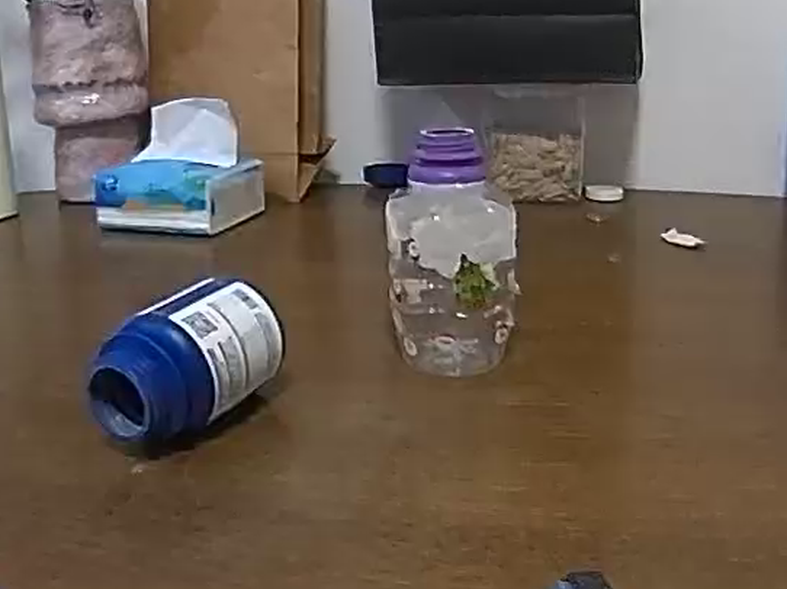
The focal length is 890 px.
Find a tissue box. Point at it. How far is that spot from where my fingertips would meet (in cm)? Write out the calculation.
Where the fingertips would meet: at (280, 587), depth: about 12.9 cm
Tissue box: at (138, 198), depth: about 81.9 cm
Forward = object depth - fingertip depth = 81.9 - 12.9 = 69.0 cm
Right of the fingertips: about -12.6 cm
Down from the fingertips: about -17.1 cm
Straight-line distance = sqrt(forward^2 + right^2 + down^2) = sqrt(69.0^2 + (-12.6)^2 + (-17.1)^2) = 72.2 cm
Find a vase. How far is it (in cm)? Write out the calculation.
Position in the image: (89, 66)
Edge pixels: (34, 100), (147, 92)
Size in the image = sqrt((147 - 34)^2 + (100 - 92)^2) = 113 px
Real size: about 12.8 cm
Distance from the camera = focal length * real size / size in the image = 890 * 12.8 / 113 = 100.8 cm
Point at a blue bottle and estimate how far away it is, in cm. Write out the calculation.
Position in the image: (195, 354)
Edge pixels: (90, 412), (275, 314)
Size in the image = sqrt((275 - 90)^2 + (412 - 314)^2) = 209 px
Real size: about 10.4 cm
Distance from the camera = focal length * real size / size in the image = 890 * 10.4 / 209 = 44.3 cm
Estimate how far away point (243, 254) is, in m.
0.750
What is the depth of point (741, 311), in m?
0.548
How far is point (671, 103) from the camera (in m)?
0.860
